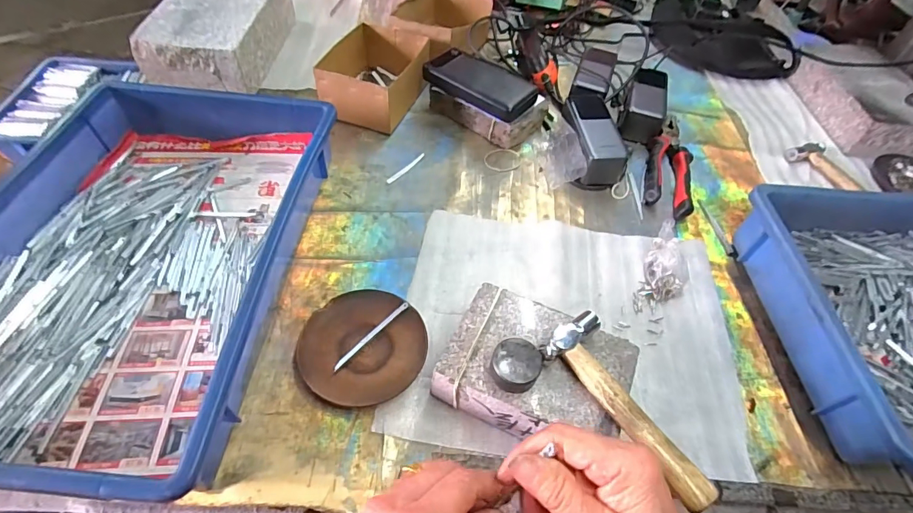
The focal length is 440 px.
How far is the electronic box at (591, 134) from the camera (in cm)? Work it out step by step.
Edges: (587, 93), (606, 186)
Physical span: about 13.1 cm
Span in pixels = sqrt((606 - 587)^2 + (186 - 93)^2) = 95 px
Distance = focal length * physical span / span in pixels = 440 * 13.1 / 95 = 60.7 cm
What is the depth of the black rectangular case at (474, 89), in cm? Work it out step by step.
Edges: (431, 60), (529, 108)
Physical span: about 15.5 cm
Span in pixels = sqrt((529 - 431)^2 + (108 - 60)^2) = 109 px
Distance = focal length * physical span / span in pixels = 440 * 15.5 / 109 = 62.6 cm
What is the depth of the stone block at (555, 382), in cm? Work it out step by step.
Edges: (441, 355), (618, 431)
Physical span: about 16.9 cm
Span in pixels = sqrt((618 - 441)^2 + (431 - 355)^2) = 193 px
Distance = focal length * physical span / span in pixels = 440 * 16.9 / 193 = 38.5 cm
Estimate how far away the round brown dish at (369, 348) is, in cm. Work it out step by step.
Edges: (295, 349), (428, 349)
Physical span: about 12.5 cm
Span in pixels = 428 - 295 = 133 px
Distance = focal length * physical span / span in pixels = 440 * 12.5 / 133 = 41.4 cm
